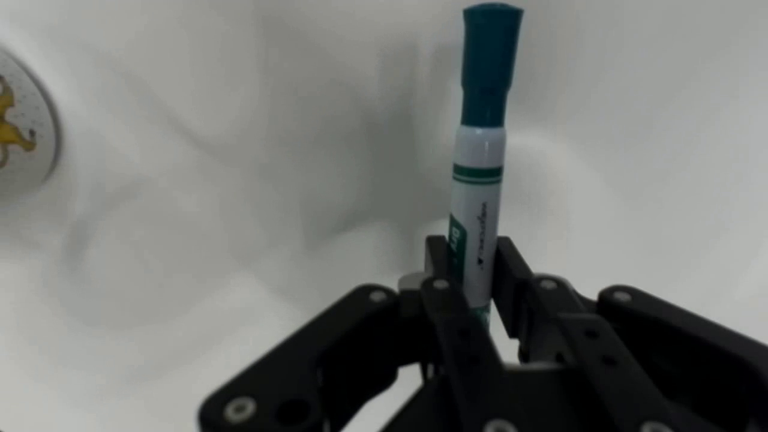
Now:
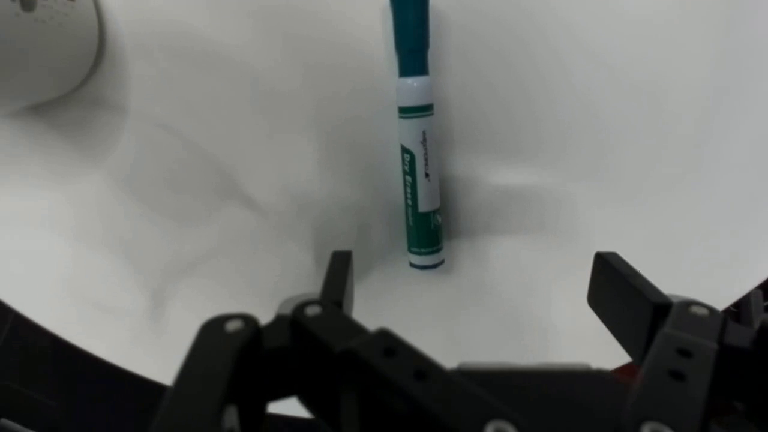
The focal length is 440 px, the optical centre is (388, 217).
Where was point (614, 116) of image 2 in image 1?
[506, 345]
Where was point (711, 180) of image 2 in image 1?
hidden
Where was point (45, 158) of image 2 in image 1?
out of view
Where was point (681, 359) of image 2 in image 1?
on the gripper
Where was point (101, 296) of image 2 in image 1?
out of view
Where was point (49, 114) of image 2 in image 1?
out of view
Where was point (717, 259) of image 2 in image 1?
out of view
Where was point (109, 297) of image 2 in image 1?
out of view
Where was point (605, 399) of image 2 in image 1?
on the gripper
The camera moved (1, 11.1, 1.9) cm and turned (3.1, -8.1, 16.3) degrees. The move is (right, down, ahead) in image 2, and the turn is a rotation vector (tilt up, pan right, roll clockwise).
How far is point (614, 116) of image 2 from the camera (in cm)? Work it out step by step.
Same point in image 1: (506, 345)
Lens distortion: small
Corrected for the turn = (506, 345) rotated by (-3.1, 8.1, -16.3) degrees = (615, 328)
Parallax in y = 328 - 116 = 212 px
Pixels from centre = 328 - 217 = 111 px
Depth = (focal length · move down - pixels from centre · move ahead) / parallax = (440 · 11.1 - 111 · 1.9) / 212 = (4884 - 210.9) / 212 = 4673.1 / 212 = 22.0 cm
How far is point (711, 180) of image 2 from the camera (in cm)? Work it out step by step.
Same point in image 1: hidden, so can't triangulate
Depth ≈ 23.3 cm
